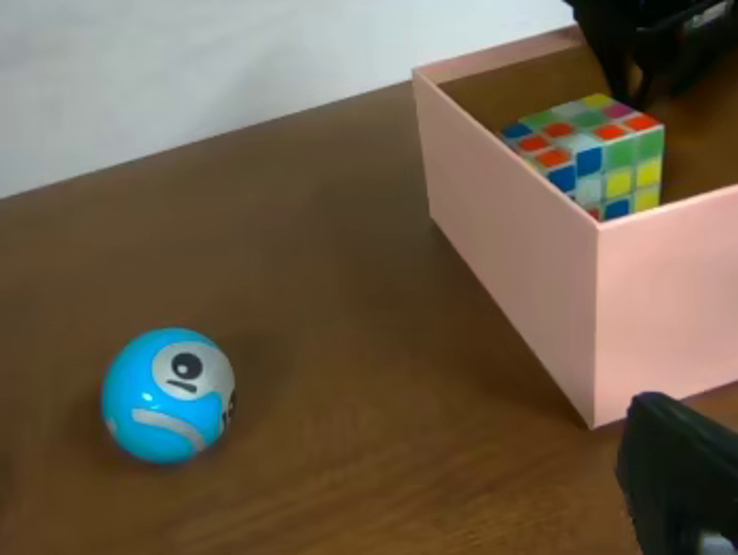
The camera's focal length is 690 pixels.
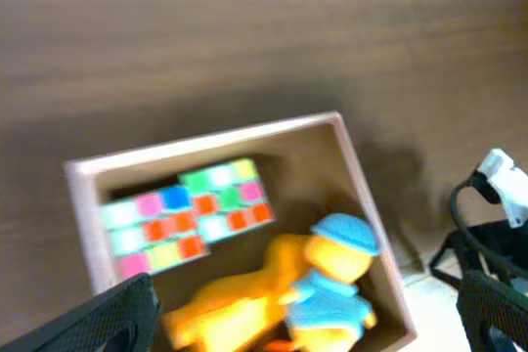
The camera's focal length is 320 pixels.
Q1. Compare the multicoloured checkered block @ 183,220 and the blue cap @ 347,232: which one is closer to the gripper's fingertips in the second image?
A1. The blue cap.

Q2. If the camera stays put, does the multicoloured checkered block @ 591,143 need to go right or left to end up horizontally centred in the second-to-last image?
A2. Left.

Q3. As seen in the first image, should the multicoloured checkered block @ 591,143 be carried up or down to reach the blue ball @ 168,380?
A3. Down.

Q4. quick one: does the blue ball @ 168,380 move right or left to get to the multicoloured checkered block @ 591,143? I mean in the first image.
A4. Right.

